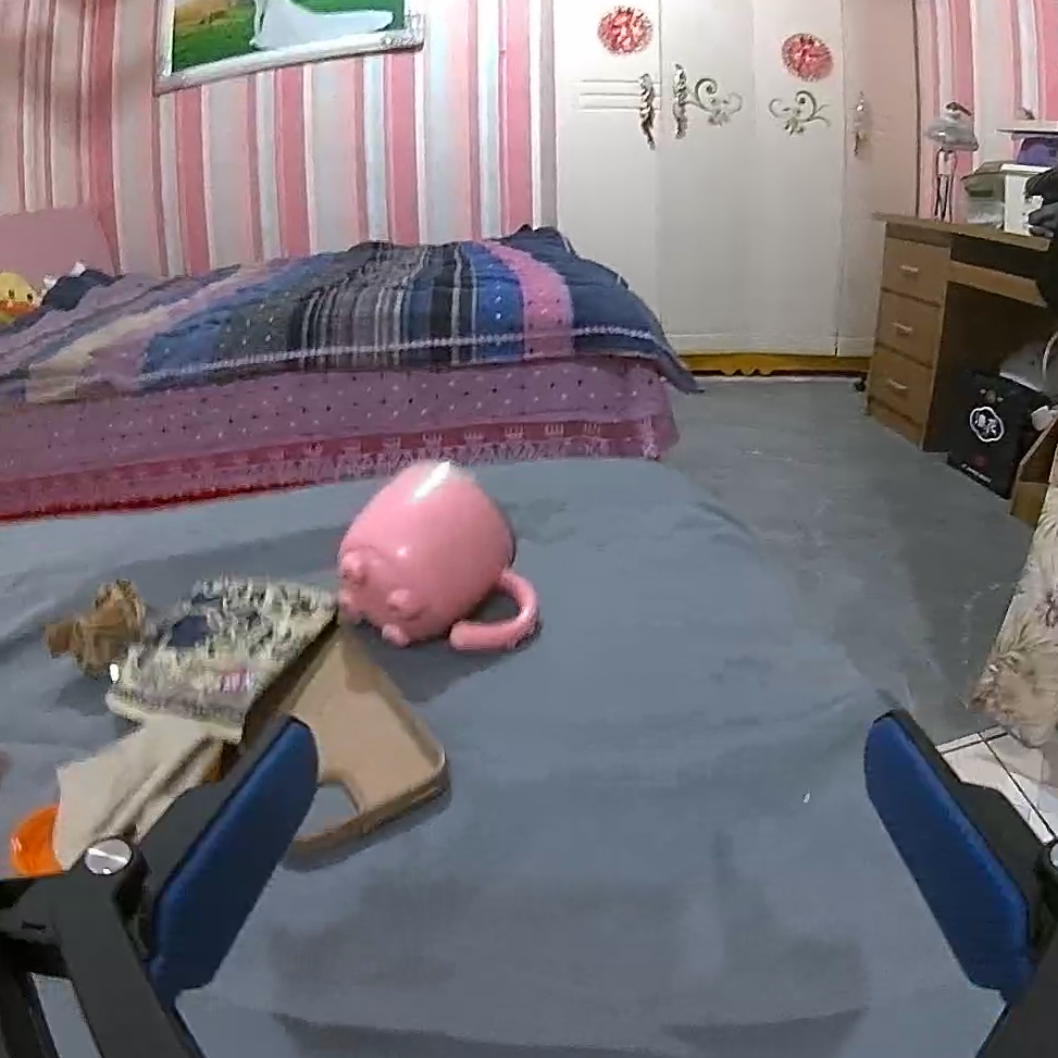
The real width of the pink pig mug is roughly 8.8 centimetres.
